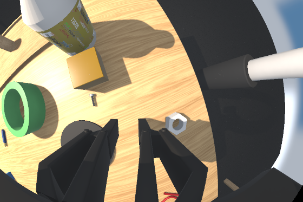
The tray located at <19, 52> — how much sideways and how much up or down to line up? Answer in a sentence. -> Aligning the claw with the tray located at <19, 52> in the gripper frame takes 0.264m to the left and 0.134m up.
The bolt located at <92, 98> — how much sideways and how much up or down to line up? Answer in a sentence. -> Aligning the claw with the bolt located at <92, 98> in the gripper frame takes 0.061m to the left and 0.029m up.
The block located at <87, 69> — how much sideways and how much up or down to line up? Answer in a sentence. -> Aligning the claw with the block located at <87, 69> in the gripper frame takes 0.055m to the left and 0.071m up.
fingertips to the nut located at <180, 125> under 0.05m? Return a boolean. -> false
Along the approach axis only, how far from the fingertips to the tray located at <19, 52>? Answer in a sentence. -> Looking down the gripper's axis, the fingertips are behind the tray located at <19, 52> by 0.042m.
